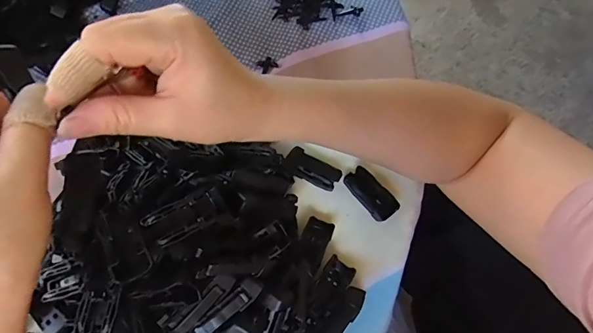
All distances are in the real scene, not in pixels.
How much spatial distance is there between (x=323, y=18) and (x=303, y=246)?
255 mm

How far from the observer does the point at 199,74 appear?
203 mm

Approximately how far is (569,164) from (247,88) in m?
0.240

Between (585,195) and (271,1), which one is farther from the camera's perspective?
(271,1)

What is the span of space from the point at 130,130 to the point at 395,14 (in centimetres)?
33.4

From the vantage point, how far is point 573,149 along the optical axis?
0.297 meters

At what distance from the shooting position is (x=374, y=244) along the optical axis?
31.2 cm

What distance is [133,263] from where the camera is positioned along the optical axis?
0.705 feet

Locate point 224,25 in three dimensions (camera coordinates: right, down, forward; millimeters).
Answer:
(-77, -152, 437)

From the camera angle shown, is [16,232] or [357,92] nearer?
[16,232]

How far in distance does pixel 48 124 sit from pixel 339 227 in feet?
0.683

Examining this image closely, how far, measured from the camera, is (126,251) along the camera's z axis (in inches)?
8.48

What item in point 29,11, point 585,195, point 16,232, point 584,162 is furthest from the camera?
point 29,11

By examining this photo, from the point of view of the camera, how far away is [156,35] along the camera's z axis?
192 millimetres

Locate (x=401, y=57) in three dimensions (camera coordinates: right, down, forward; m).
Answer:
(0.104, -0.109, 0.404)

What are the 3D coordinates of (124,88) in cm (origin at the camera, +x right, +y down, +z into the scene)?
(-9.4, -4.3, 22.3)

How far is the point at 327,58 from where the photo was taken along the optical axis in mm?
388

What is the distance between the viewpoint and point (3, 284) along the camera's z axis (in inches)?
6.49

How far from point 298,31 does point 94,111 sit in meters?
0.271

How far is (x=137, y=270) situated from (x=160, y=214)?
0.102ft

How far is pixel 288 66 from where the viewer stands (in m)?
0.392

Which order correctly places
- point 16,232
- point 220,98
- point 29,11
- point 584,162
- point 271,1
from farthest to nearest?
1. point 271,1
2. point 29,11
3. point 584,162
4. point 220,98
5. point 16,232

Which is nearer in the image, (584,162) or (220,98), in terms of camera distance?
(220,98)
